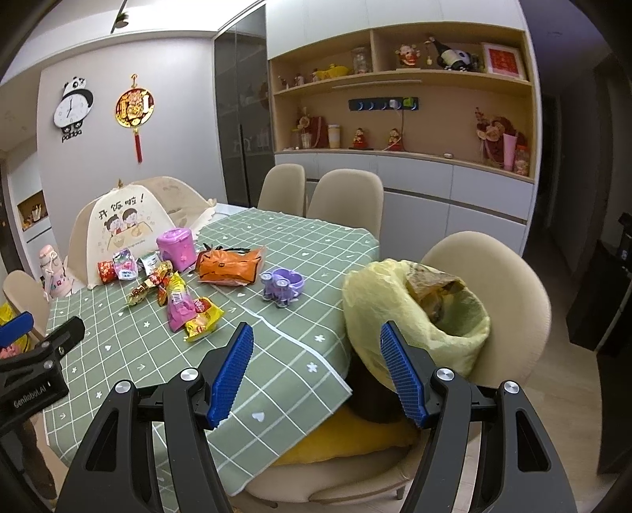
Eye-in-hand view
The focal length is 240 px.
Point (x=328, y=327): more than 0.2 m from the lens or not?
yes
Check whether the distance from the camera to point (x=409, y=249) exceeds 0.7 m.
yes
How far away from the viewer does point (x=153, y=114) sit?
Relative to the camera, point (x=153, y=114) sits at a depth of 1.48 m.
Which one's nearer, point (x=243, y=238) or point (x=173, y=113)?
Of point (x=243, y=238) and point (x=173, y=113), nearest the camera position is point (x=243, y=238).
